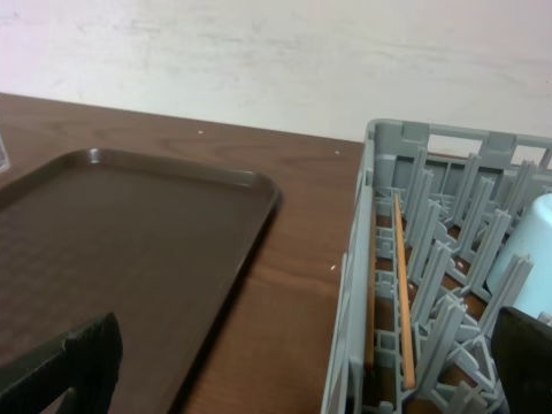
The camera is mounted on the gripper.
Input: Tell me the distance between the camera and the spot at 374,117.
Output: Along the camera's viewing axis, the spot at 374,117 is 57.7cm out.
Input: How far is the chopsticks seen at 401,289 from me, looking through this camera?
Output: From the lens, the chopsticks seen at 401,289 are about 30.8cm away.
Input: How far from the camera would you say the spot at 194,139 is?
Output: The distance from the camera to the spot at 194,139 is 59.8cm.
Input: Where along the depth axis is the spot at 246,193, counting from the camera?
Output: The range from the camera to the spot at 246,193 is 46.8cm.
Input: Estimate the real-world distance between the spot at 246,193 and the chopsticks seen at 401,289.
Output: The chopsticks seen at 401,289 lie at a distance from the spot at 246,193 of about 23.0cm.
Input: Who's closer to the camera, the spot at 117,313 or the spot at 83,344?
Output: Between the spot at 117,313 and the spot at 83,344, the one more in the foreground is the spot at 83,344.
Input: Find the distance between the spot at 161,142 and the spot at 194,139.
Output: The 3D distance between the spot at 161,142 and the spot at 194,139 comes to 5.0cm.
